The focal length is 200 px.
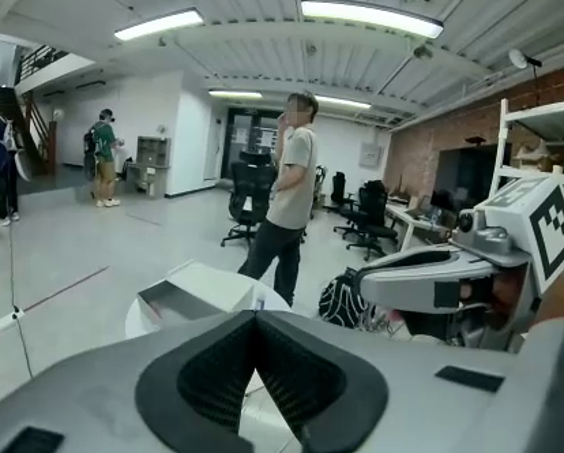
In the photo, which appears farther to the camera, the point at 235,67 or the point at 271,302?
the point at 235,67

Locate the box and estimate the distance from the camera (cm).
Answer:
[199,291], 53.6 cm

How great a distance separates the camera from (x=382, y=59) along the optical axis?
2277 mm

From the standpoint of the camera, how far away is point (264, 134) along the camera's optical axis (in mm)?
4687

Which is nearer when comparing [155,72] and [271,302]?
[271,302]

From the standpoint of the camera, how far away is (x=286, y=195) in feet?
4.146

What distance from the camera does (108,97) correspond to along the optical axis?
3.182m

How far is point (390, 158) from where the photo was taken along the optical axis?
466.0 cm

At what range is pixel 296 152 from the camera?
1.163m

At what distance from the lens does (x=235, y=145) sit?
4.916 meters

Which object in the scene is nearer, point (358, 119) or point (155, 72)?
point (155, 72)

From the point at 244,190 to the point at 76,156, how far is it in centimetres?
515.1

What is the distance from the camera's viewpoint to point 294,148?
1.161 metres

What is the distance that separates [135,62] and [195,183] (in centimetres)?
300.3

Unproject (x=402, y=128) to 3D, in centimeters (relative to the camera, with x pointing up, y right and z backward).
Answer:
(212.7, 278.4, -413.4)

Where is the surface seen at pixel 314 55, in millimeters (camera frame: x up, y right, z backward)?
(2534, 567, -2526)

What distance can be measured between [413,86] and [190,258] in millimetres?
4239

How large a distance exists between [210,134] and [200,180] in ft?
4.064
